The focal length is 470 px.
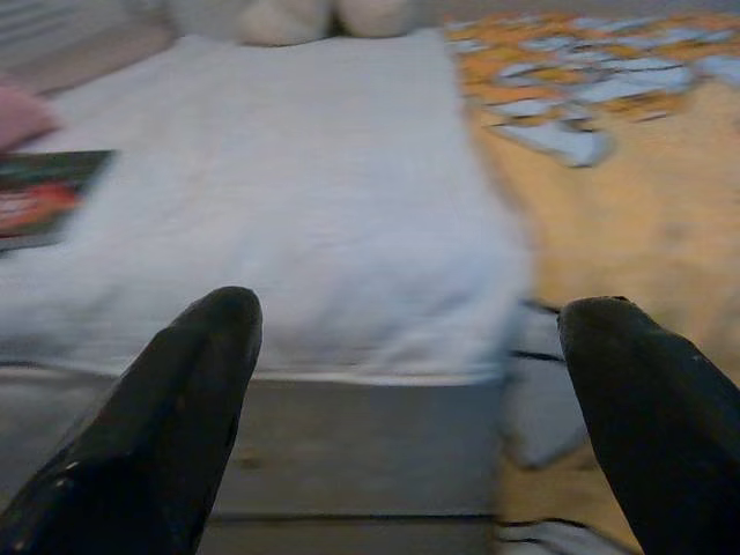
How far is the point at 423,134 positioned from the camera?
63.4 centimetres

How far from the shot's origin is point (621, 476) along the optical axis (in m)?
0.08

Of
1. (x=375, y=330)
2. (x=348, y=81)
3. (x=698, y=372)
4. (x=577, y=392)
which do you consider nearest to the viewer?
(x=698, y=372)

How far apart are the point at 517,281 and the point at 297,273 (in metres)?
0.19

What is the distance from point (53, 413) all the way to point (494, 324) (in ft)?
1.40

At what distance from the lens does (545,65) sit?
0.88 meters

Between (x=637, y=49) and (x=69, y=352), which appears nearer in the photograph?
(x=69, y=352)

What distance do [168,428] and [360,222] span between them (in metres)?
0.41

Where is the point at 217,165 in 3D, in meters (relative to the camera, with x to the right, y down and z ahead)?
(-0.193, -0.140, 0.591)

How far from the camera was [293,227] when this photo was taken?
1.553ft

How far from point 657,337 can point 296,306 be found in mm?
359

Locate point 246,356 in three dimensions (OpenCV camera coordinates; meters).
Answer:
(-0.025, 0.015, 0.093)

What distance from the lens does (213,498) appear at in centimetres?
7.8

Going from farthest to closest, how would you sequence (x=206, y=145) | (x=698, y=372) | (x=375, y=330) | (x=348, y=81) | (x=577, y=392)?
(x=348, y=81) → (x=206, y=145) → (x=375, y=330) → (x=577, y=392) → (x=698, y=372)

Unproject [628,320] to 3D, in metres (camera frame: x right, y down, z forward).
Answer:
(0.046, 0.008, 0.085)

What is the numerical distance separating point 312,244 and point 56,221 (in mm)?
276

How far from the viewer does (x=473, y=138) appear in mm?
612

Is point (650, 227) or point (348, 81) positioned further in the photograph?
point (348, 81)

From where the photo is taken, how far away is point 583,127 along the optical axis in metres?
0.58

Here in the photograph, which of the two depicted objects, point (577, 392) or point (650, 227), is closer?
point (577, 392)

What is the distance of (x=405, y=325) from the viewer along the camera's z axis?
40.4cm

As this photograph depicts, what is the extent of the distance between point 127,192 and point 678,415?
1.936 ft

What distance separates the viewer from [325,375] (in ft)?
1.34
